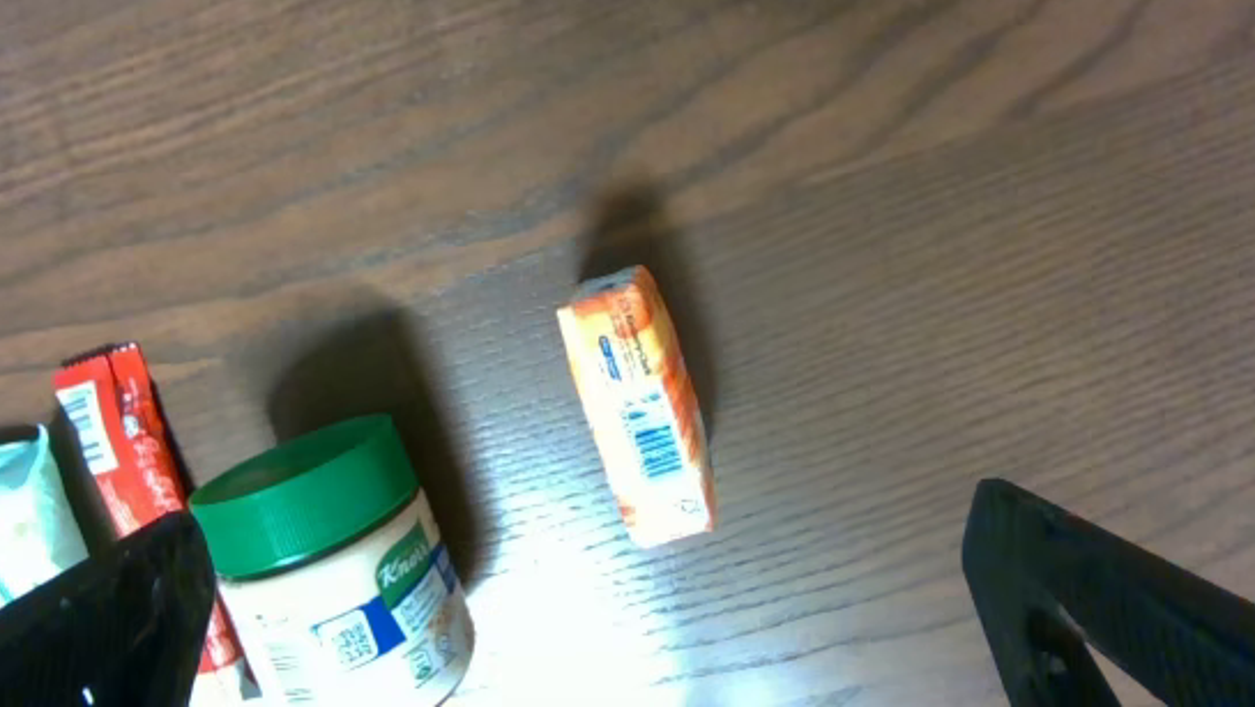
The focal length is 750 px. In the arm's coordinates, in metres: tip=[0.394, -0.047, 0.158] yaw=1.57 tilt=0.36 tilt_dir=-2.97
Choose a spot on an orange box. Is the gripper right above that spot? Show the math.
Orange box: pixel (625, 353)
Spot straight below the gripper: (595, 385)
Offset right in the picture ≈ 0.008 m
Offset up in the picture ≈ 0.009 m
Picture right, in the arm's axes = (cos(yaw), sin(yaw)) = (cos(1.57), sin(1.57)) = (0.001, 1.000)
Picture up, in the arm's axes = (-sin(yaw), cos(yaw)) = (-1.000, 0.001)
Move = offset right × picture right + offset up × picture up = 0.008 × (0.001, 1.000) + 0.009 × (-1.000, 0.001) = (-0.009, 0.008) m
New position = tip + move = (0.394, -0.047) + (-0.009, 0.008) = (0.385, -0.039) m
Distance to move = √((-0.009)² + 0.008²) = 0.012 m
Lined up (within 0.02 m)? 0.012 < 0.02, so yes
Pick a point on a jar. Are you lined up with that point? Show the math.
Jar: pixel (337, 581)
Spot straight below the gripper: (595, 385)
Offset right in the picture ≈ -0.071 m
Offset up in the picture ≈ -0.056 m
Picture right, in the arm's axes = (cos(yaw), sin(yaw)) = (cos(1.57), sin(1.57)) = (0.001, 1.000)
Picture up, in the arm's axes = (-sin(yaw), cos(yaw)) = (-1.000, 0.001)
Move = offset right × picture right + offset up × picture up = -0.071 × (0.001, 1.000) + (-0.056) × (-1.000, 0.001) = (0.056, -0.071) m
New position = tip + move = (0.394, -0.047) + (0.056, -0.071) = (0.450, -0.118) m
Distance to move = √(0.056² + (-0.071)²) = 0.090 m
Lined up (within 0.02 m)? 0.090 ≥ 0.02, so no
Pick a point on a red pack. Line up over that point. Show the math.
Red pack: pixel (102, 383)
Spot straight below the gripper: (595, 385)
Offset right in the picture ≈ -0.180 m
Offset up in the picture ≈ -0.014 m
Picture right, in the arm's axes = (cos(yaw), sin(yaw)) = (cos(1.57), sin(1.57)) = (0.001, 1.000)
Picture up, in the arm's axes = (-sin(yaw), cos(yaw)) = (-1.000, 0.001)
Move = offset right × picture right + offset up × picture up = -0.180 × (0.001, 1.000) + (-0.014) × (-1.000, 0.001) = (0.014, -0.180) m
New position = tip + move = (0.394, -0.047) + (0.014, -0.180) = (0.408, -0.227) m
Distance to move = √(0.014² + (-0.180)²) = 0.181 m
Lined up before moving (within 0.02 m)? 0.181 ≥ 0.02, so no
